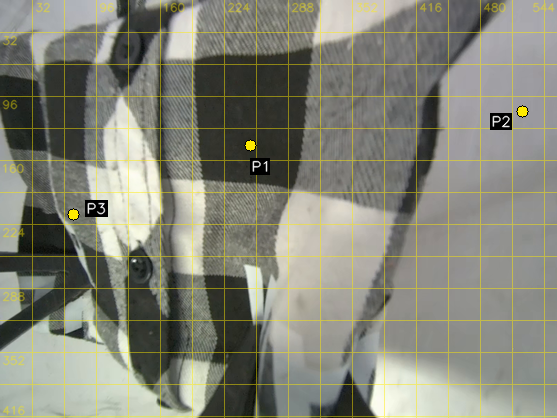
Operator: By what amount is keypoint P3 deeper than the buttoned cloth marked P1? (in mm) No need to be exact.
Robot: about 43 mm
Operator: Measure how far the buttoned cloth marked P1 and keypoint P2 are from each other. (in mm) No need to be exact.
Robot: about 98 mm
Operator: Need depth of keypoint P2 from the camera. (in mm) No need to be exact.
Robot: about 81 mm
